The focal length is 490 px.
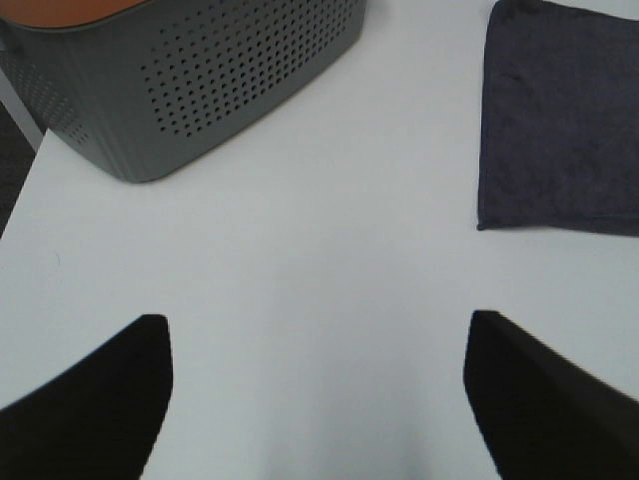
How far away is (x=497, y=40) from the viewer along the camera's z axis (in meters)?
0.571

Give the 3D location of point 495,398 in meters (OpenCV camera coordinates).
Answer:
(0.038, 0.038, 0.105)

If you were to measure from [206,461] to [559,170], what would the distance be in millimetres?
388

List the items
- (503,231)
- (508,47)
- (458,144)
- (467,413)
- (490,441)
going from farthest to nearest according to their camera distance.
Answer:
1. (508,47)
2. (458,144)
3. (503,231)
4. (467,413)
5. (490,441)

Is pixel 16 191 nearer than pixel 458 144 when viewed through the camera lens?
No

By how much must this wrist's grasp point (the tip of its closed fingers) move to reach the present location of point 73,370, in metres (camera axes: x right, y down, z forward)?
(-0.044, -0.004, -0.031)

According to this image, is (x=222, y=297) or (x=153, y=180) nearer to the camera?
(x=222, y=297)

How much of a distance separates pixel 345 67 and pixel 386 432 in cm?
37.4

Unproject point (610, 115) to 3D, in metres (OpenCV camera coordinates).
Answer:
(0.299, -0.104, 0.507)

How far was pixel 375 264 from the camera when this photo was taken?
15.99 inches

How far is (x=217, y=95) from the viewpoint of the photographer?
0.421m

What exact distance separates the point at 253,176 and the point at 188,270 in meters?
0.108

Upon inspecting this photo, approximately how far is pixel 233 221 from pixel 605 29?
497 mm

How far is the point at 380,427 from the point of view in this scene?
0.335 metres

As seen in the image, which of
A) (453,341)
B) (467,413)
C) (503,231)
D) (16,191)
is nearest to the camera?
(467,413)

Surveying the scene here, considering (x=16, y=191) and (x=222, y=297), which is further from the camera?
(x=16, y=191)

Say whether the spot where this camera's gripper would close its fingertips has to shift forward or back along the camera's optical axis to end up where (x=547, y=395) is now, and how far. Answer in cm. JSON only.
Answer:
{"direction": "back", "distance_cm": 3.6}

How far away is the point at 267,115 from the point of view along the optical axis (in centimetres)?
50.0

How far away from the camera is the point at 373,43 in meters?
0.567

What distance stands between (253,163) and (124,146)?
0.381ft

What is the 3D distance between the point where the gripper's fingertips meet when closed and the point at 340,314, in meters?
0.264

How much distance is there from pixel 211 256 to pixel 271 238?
5.2 centimetres

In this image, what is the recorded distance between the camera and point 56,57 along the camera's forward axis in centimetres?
32.0

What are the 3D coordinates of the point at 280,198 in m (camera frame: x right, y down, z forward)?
(-0.034, -0.018, 0.443)

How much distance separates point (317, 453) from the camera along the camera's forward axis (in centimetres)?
32.5

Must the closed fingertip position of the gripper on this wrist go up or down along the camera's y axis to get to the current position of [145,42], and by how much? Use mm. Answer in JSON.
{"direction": "up", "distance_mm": 151}

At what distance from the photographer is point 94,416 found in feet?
0.268
